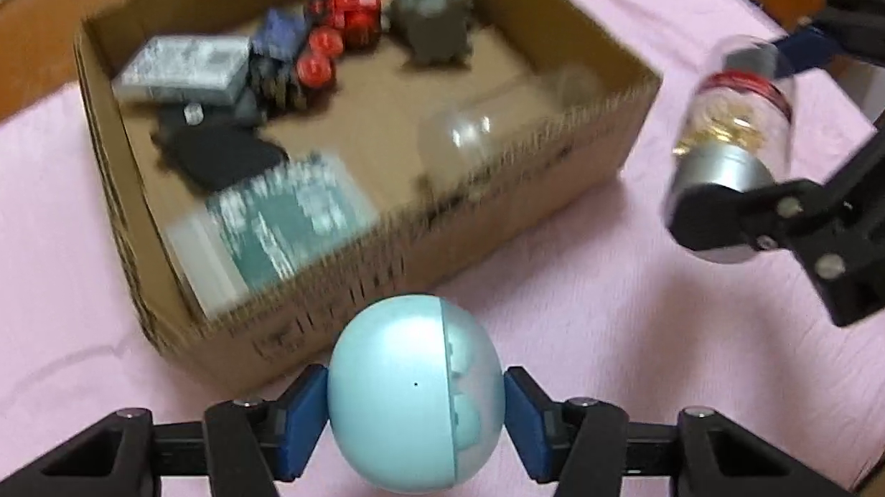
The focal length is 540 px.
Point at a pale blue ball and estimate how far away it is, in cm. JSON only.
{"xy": [416, 392], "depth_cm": 13.4}
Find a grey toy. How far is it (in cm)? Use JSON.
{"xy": [431, 16], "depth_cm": 28.0}
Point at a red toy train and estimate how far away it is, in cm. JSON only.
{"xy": [352, 5], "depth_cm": 30.3}
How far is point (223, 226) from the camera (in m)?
0.207
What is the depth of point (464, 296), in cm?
25.7
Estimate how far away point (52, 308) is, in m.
0.244
